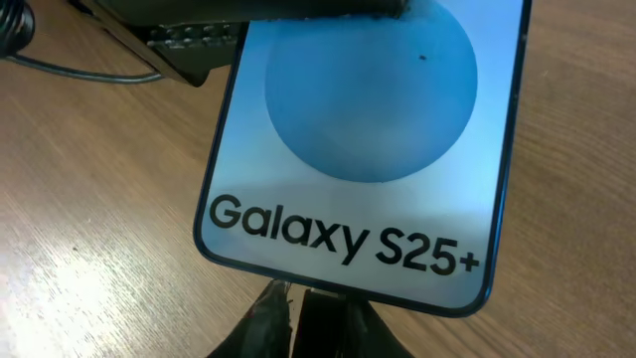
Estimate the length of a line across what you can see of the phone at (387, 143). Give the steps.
Physical size ≈ 7.5 cm
Edge pixels: (219, 120), (509, 161)
Apparent size = √((509 - 219)² + (161 - 120)²) = 293 px
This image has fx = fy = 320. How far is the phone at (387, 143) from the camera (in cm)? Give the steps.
Distance = focal length × physical size / apparent size = 320 × 7.5 / 293 = 8.2 cm
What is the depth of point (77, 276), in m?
0.31
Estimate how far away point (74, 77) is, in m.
0.44
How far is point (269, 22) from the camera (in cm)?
8.9
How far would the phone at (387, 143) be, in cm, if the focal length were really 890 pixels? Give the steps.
Distance = focal length × physical size / apparent size = 890 × 7.5 / 293 = 22.8 cm
